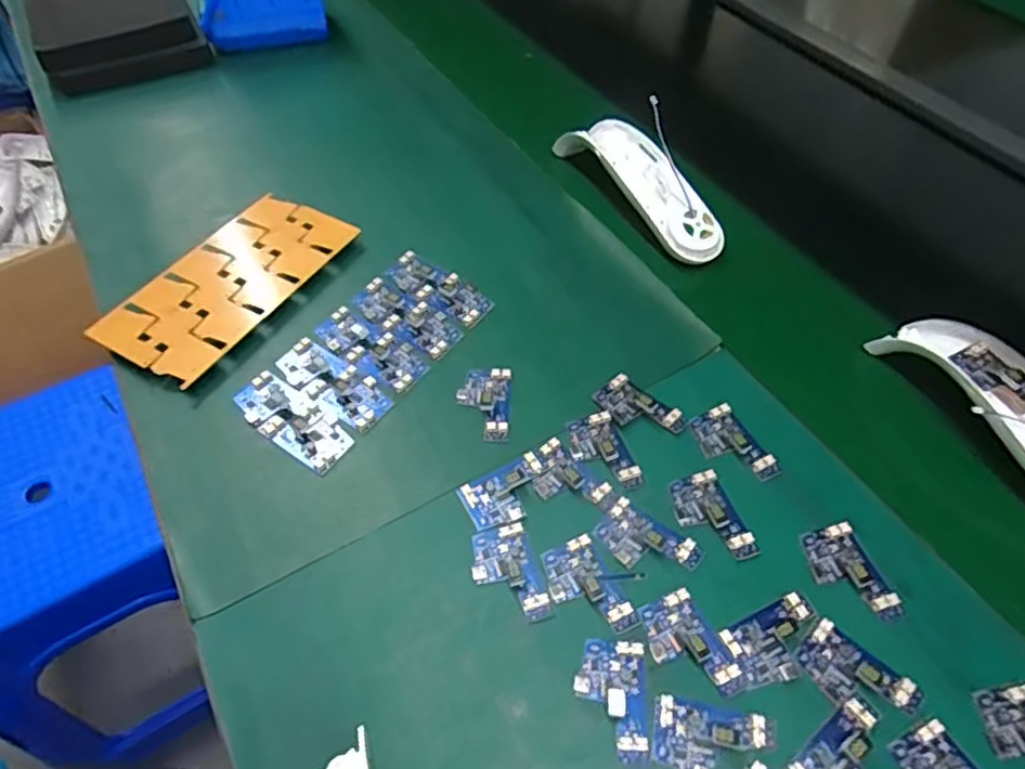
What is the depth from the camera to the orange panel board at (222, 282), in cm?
51.2
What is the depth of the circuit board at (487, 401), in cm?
45.3
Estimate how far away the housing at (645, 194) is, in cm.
58.7
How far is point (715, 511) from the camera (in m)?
0.401
